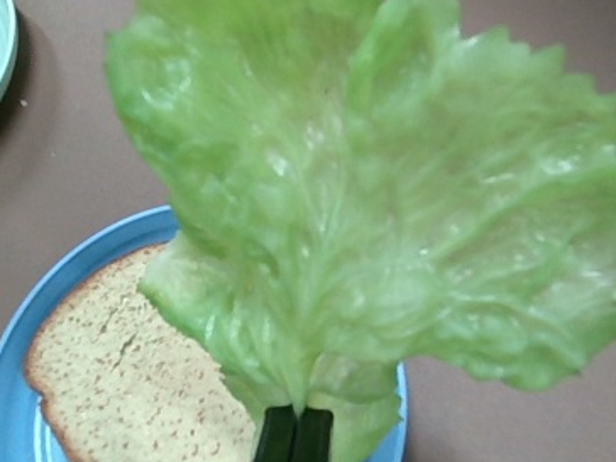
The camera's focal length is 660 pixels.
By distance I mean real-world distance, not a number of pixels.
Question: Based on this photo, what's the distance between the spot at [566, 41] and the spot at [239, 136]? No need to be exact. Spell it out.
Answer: Twelve inches

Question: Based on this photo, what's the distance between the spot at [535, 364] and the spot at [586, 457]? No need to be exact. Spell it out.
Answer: Eight inches

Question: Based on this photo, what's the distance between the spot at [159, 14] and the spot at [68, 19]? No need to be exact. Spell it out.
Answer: Thirteen inches

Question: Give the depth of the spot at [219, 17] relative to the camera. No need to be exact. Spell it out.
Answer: Six inches

